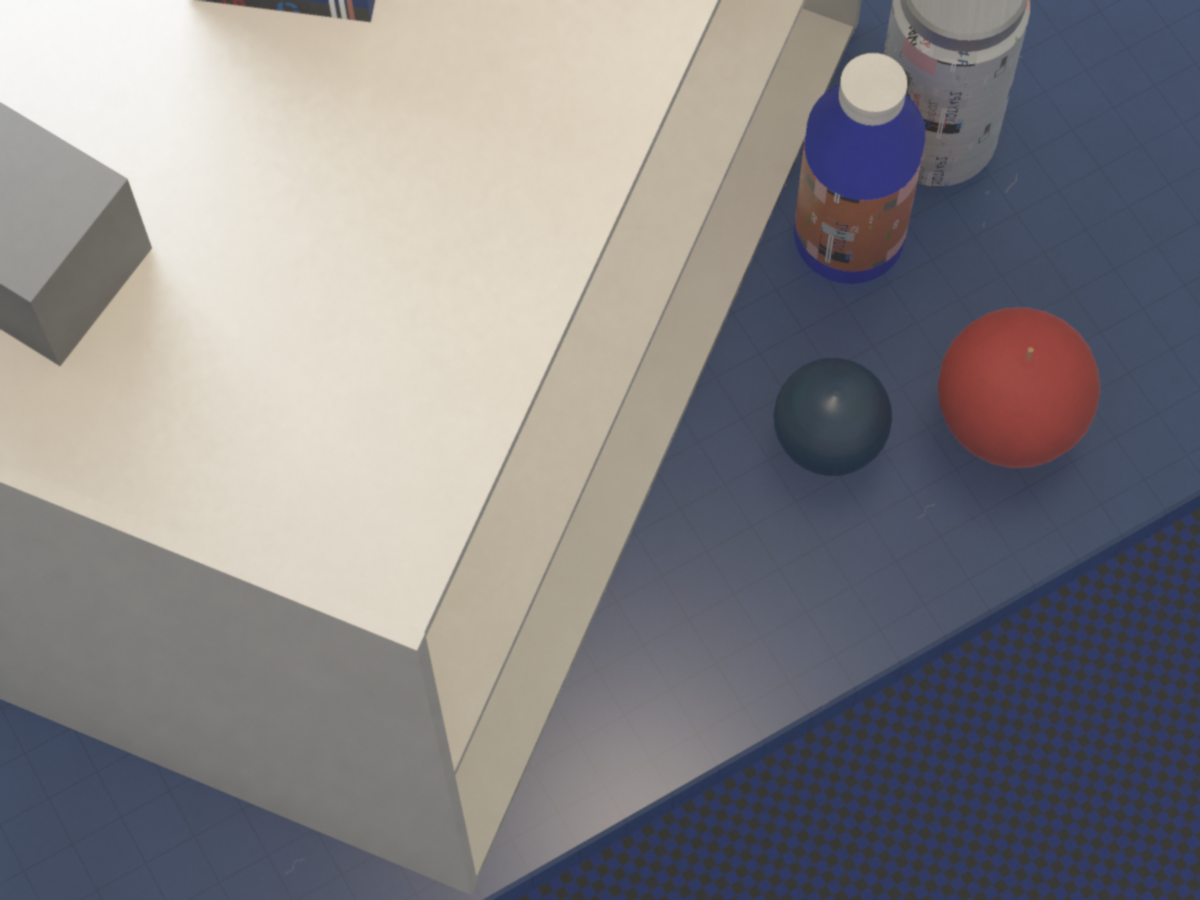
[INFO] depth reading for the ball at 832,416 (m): 1.4
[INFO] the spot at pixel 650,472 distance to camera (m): 1.4
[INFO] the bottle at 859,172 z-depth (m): 1.3
